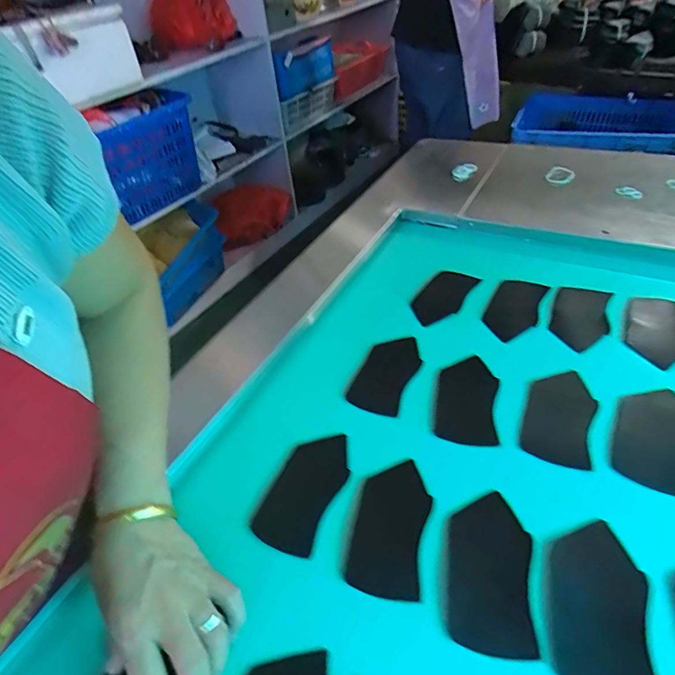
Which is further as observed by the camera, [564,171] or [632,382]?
[564,171]

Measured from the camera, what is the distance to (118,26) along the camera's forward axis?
1.399 m

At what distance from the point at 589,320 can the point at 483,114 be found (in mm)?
1759

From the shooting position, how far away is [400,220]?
0.838m

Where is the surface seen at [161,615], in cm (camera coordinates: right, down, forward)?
(-12.3, 19.4, 31.6)

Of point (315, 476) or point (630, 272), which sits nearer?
point (315, 476)

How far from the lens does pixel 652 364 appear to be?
0.545 meters

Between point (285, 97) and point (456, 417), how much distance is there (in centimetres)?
199.9

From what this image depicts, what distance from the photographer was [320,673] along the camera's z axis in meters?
0.343

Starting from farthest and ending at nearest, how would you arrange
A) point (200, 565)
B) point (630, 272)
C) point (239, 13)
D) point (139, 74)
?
1. point (239, 13)
2. point (139, 74)
3. point (630, 272)
4. point (200, 565)

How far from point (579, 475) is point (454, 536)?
0.142 m

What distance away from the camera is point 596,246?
70.7cm

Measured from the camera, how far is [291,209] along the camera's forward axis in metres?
2.193

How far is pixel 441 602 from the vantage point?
0.372 meters

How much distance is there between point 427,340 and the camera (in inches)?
23.58

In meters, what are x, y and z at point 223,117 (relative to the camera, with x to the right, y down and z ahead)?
(-0.536, -1.036, 2.130)

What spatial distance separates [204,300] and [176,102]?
0.820 metres

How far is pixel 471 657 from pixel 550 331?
0.399 metres

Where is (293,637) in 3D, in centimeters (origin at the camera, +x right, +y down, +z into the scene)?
(-3.5, 24.0, 36.3)

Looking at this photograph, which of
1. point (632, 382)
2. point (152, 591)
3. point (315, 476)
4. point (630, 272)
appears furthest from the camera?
point (630, 272)

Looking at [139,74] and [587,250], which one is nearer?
[587,250]

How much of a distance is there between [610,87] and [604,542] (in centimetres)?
252.9

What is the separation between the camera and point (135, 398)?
0.373 metres
